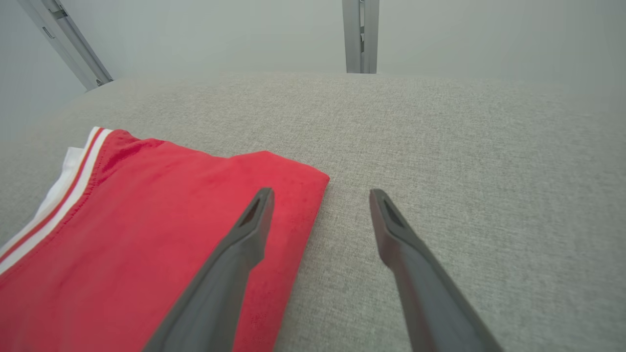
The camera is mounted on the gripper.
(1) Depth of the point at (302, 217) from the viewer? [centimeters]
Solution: 13.6cm.
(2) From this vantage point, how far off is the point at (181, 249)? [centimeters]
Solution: 12.3cm.
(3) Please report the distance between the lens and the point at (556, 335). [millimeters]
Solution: 100mm.
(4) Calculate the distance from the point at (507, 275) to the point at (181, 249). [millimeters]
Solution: 167mm.
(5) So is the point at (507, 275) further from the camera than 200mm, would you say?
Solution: No.
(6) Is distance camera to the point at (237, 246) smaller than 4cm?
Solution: No.
